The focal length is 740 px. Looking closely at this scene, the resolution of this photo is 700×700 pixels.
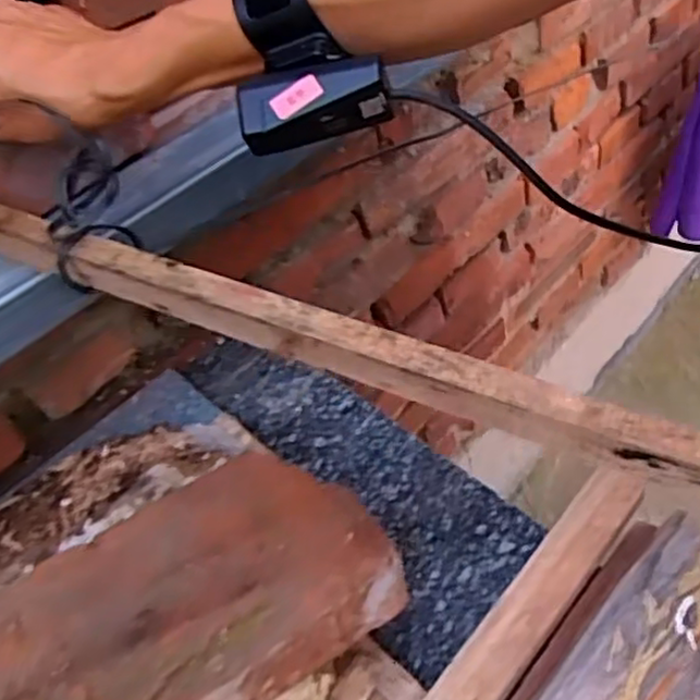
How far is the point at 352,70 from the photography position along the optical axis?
32.5cm

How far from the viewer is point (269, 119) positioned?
33.6 centimetres

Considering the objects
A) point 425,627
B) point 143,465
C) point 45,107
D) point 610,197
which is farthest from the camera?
point 610,197

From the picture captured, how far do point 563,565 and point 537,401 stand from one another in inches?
7.29

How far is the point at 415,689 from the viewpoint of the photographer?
0.442 metres

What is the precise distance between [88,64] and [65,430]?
1.084ft

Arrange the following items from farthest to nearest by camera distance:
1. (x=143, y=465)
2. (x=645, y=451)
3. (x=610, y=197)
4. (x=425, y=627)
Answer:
(x=610, y=197), (x=143, y=465), (x=425, y=627), (x=645, y=451)

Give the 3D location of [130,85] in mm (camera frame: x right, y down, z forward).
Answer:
(-103, -129, 361)

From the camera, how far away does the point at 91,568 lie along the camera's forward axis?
0.425 metres

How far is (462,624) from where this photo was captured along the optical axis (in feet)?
1.569

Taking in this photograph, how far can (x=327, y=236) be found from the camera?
2.277 feet

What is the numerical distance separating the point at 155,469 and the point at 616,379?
1.107m

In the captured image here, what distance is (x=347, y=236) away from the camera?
712 millimetres

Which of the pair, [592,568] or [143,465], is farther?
[143,465]

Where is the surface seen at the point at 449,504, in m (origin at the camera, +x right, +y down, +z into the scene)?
(0.072, 0.101, 0.525)

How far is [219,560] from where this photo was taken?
411 millimetres

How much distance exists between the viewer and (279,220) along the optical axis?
2.151 feet

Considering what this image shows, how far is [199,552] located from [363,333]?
15.5 centimetres

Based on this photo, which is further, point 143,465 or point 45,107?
point 143,465

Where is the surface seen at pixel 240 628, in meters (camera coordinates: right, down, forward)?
(-0.046, 0.126, 0.391)

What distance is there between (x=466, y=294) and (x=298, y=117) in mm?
623

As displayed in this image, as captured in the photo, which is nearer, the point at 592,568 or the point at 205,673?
the point at 205,673

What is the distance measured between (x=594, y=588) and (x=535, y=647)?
4.6 centimetres
